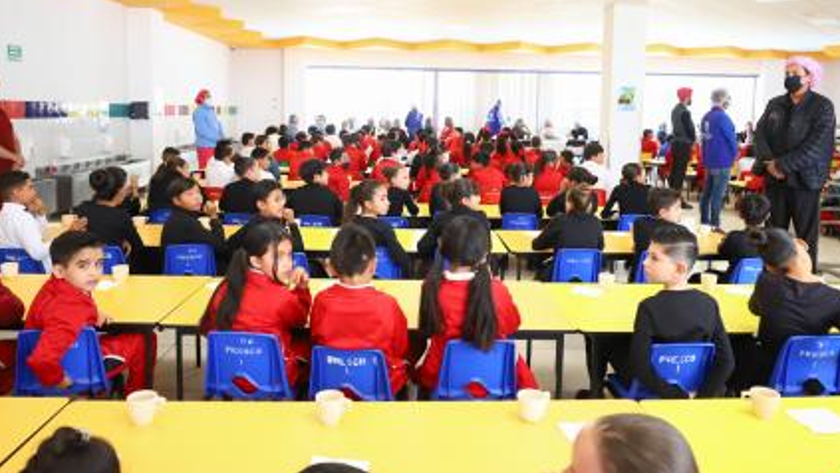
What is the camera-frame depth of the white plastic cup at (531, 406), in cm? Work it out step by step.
Edges: (516, 400), (551, 400)
True size parallel to the image plane ≈ 9.2 cm
Size in the image = 551 - 516 = 35 px
Focal length ≈ 670 px
Distance = focal length × true size / size in the image = 670 × 9.2 / 35 = 176.1 cm
